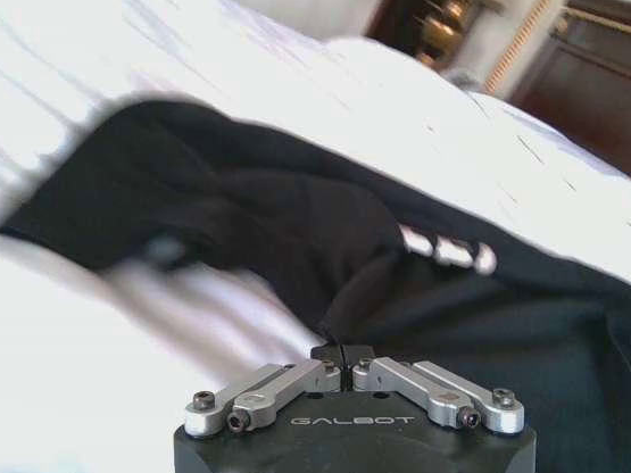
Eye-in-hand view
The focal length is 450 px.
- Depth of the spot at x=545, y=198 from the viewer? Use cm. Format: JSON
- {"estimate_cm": 83.4}
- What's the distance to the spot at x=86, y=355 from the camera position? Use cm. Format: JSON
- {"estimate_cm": 20.6}
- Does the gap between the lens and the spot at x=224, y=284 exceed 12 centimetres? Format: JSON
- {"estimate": true}
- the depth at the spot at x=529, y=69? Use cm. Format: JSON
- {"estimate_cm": 214.4}
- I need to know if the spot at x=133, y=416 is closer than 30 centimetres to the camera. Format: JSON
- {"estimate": true}
